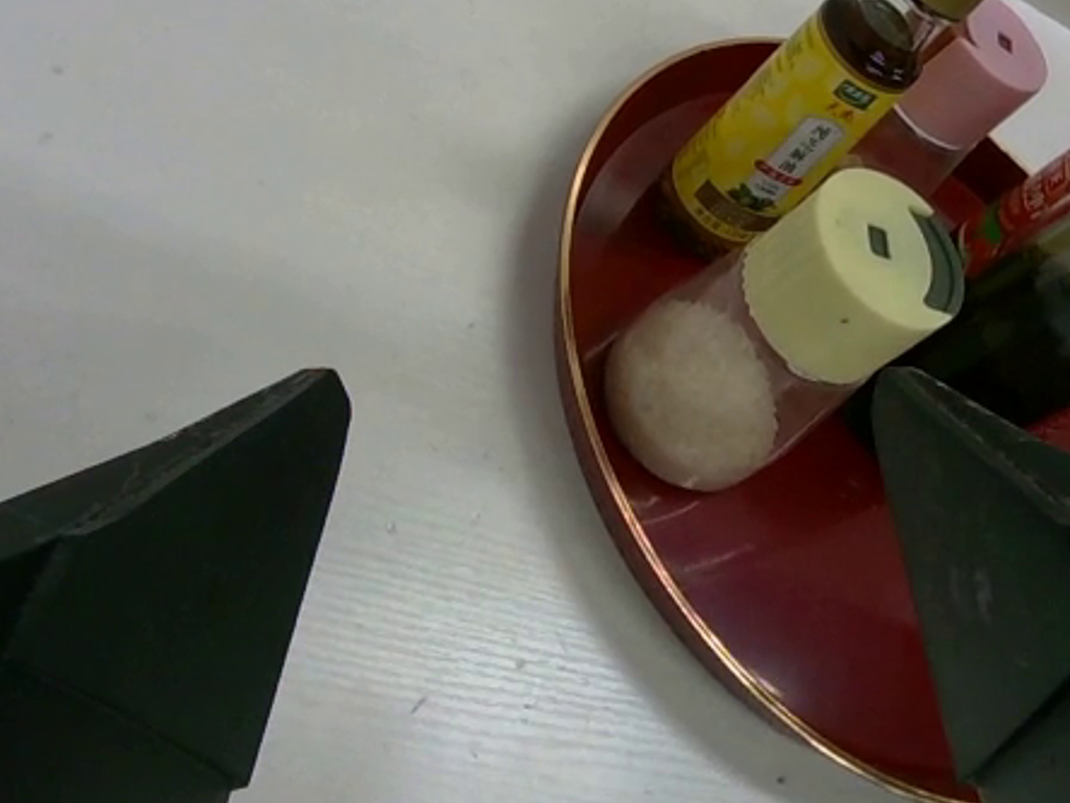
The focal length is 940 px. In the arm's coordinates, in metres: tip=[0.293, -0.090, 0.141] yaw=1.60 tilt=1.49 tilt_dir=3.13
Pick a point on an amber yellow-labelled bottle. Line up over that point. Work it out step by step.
Amber yellow-labelled bottle: pixel (832, 80)
Where the gripper would land: (374, 596)
Gap right in the picture ≈ 0.084 m
Gap up in the picture ≈ 0.135 m
Picture right, in the arm's axes = (cos(yaw), sin(yaw)) = (cos(1.60), sin(1.60)) = (-0.029, 1.000)
Picture up, in the arm's axes = (-sin(yaw), cos(yaw)) = (-1.000, -0.029)
Move = gap right × picture right + gap up × picture up = 0.084 × (-0.029, 1.000) + 0.135 × (-1.000, -0.029) = (-0.137, 0.080) m
New position = tip + move = (0.293, -0.090) + (-0.137, 0.080) = (0.156, -0.010) m
Distance to move = √((-0.137)² + 0.080²) = 0.159 m
Already lined up (within 0.02 m)? 0.159 ≥ 0.02, so no
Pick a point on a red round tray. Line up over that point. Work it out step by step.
Red round tray: pixel (779, 579)
Where the gripper would land: (374, 596)
Gap right in the picture ≈ 0.125 m
Gap up in the picture ≈ 0.020 m
Picture right, in the arm's axes = (cos(yaw), sin(yaw)) = (cos(1.60), sin(1.60)) = (-0.029, 1.000)
Picture up, in the arm's axes = (-sin(yaw), cos(yaw)) = (-1.000, -0.029)
Move = gap right × picture right + gap up × picture up = 0.125 × (-0.029, 1.000) + 0.020 × (-1.000, -0.029) = (-0.024, 0.124) m
New position = tip + move = (0.293, -0.090) + (-0.024, 0.124) = (0.269, 0.034) m
Distance to move = √((-0.024)² + 0.124²) = 0.126 m
Already lined up (within 0.02 m)? 0.126 ≥ 0.02, so no
